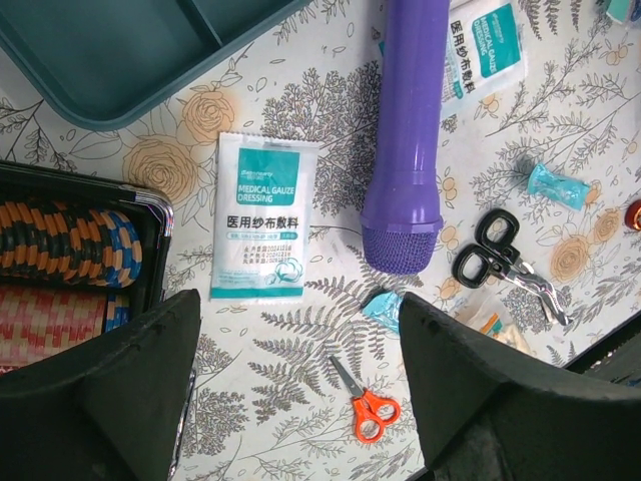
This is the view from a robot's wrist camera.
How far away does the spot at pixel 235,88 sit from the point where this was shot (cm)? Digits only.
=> 23.2
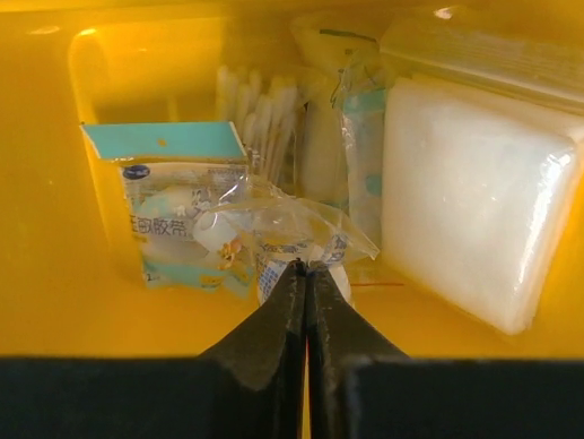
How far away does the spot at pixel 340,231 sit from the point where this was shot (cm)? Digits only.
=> 22.9
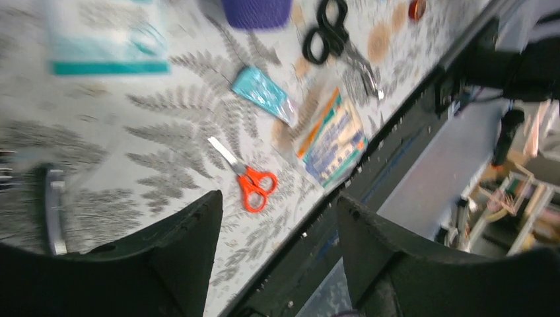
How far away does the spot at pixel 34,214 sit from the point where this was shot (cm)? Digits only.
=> 16.0
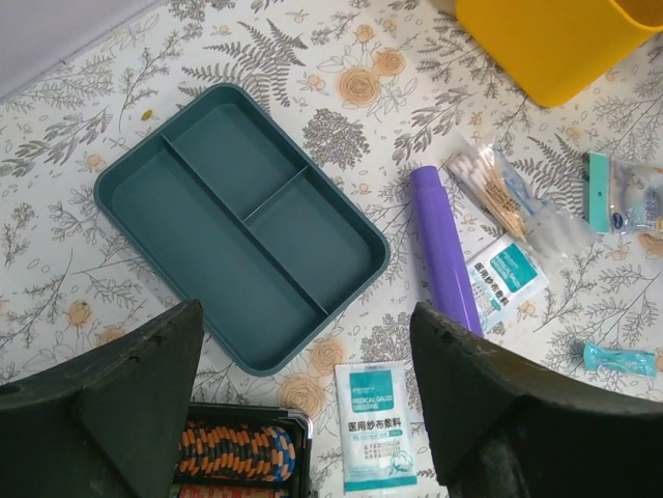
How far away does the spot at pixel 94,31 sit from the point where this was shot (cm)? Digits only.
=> 40.2
